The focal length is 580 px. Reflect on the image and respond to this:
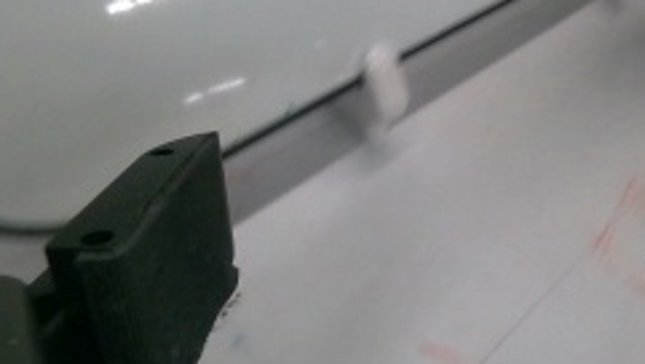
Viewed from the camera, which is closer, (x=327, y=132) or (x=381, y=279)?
(x=381, y=279)

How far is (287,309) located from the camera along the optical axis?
6.52 inches

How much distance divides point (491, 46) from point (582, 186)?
0.073 meters

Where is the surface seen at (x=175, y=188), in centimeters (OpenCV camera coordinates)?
(-2.1, 0.1, 9.0)

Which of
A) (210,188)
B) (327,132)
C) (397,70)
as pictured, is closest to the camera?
(210,188)

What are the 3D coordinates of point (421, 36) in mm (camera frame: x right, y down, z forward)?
(33, -48, 193)

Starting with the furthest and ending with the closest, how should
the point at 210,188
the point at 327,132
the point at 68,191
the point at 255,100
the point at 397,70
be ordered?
the point at 327,132 > the point at 397,70 > the point at 255,100 > the point at 68,191 > the point at 210,188

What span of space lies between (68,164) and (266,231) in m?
0.060

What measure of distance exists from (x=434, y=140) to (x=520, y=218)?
1.64 inches

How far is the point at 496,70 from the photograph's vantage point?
236 millimetres

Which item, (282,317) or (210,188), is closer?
(210,188)

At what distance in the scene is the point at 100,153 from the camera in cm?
14.0

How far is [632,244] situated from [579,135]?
5.1cm

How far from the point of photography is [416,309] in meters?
0.171

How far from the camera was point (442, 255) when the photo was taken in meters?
0.184

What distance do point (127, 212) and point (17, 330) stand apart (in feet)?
0.065

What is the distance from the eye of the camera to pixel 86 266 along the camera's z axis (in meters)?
0.073

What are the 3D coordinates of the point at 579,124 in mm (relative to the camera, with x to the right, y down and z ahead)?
(105, -24, 228)

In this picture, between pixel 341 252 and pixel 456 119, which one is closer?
pixel 341 252

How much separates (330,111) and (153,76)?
0.076 m

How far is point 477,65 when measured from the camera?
23.6 centimetres

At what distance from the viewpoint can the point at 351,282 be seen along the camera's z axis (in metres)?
0.174

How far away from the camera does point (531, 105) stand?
0.751ft
